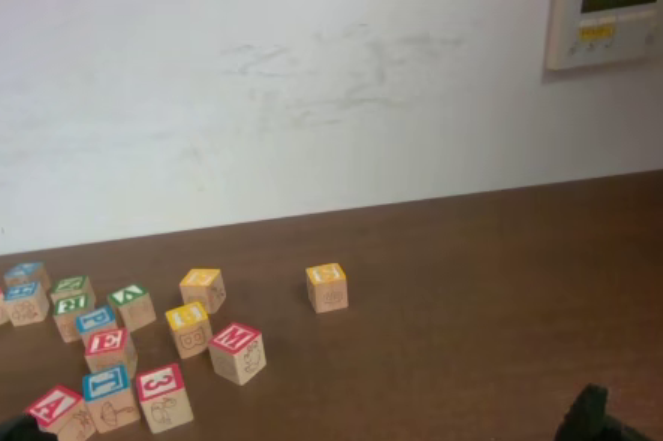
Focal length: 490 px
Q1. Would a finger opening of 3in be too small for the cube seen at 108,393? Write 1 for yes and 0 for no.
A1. 0

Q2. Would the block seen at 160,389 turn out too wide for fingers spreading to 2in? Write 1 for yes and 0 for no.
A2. 0

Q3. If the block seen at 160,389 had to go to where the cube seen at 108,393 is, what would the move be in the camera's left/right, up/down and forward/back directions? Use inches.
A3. 1.4 left; 0.1 down; 0.0 back

